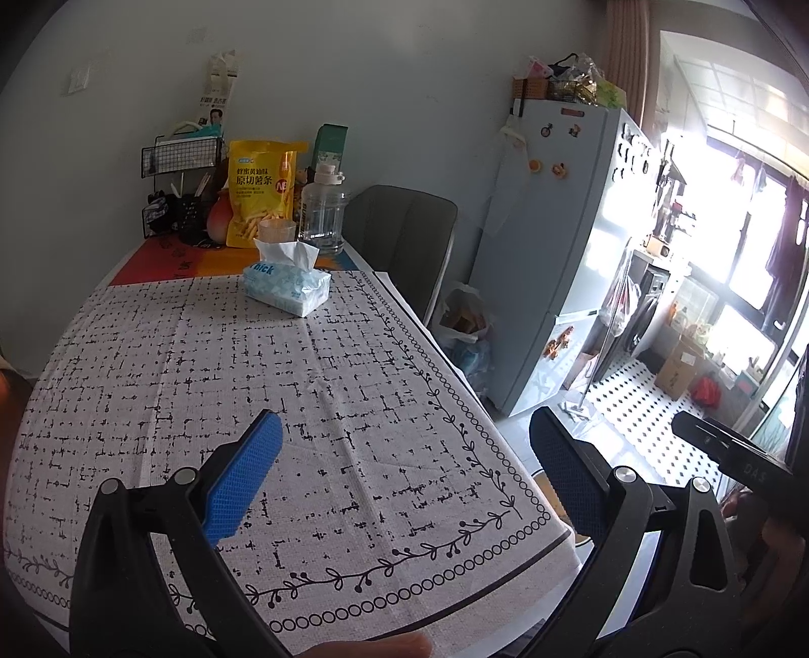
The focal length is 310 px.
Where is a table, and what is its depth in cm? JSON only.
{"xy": [353, 385], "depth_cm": 39.2}
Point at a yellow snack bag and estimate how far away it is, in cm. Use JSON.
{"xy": [260, 190], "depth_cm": 67.0}
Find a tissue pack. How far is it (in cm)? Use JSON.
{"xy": [286, 286], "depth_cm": 48.8}
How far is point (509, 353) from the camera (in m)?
1.341
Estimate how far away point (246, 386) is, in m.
0.345
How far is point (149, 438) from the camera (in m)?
0.237
